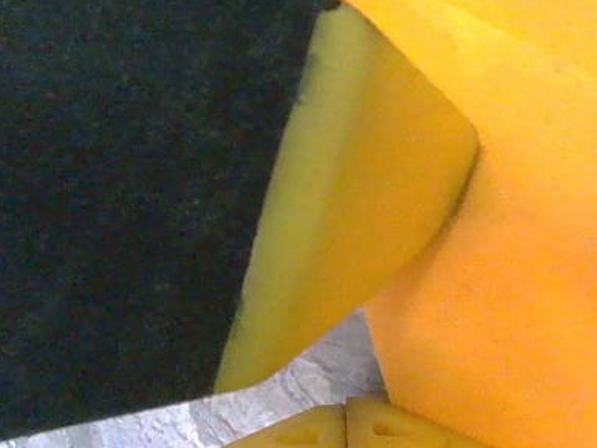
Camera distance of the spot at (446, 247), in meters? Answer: Close to 0.082 m.
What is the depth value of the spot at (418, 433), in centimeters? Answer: Approximately 7.9 cm.
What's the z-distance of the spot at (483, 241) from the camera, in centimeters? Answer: About 7.8 cm from the camera.
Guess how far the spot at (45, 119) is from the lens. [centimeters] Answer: 4.1 cm from the camera.
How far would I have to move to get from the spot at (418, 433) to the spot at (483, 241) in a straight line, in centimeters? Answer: approx 2.6 cm
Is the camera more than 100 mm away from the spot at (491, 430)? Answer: no
